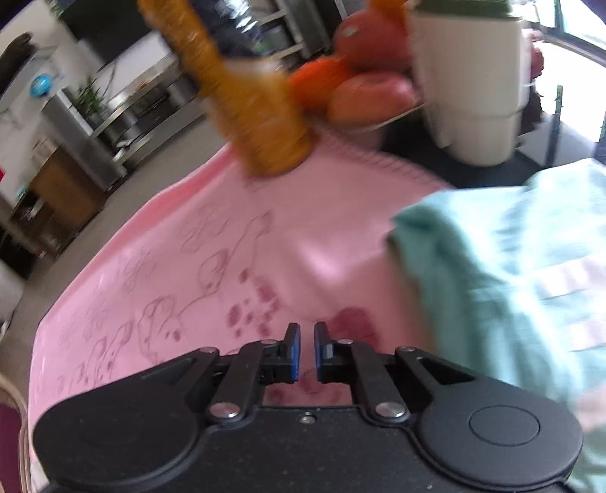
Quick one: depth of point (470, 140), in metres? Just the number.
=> 0.198
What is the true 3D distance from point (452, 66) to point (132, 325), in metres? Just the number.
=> 0.366
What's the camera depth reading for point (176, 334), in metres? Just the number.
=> 0.212
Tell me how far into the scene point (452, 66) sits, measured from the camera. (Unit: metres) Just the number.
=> 0.154
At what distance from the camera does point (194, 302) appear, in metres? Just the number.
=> 0.224
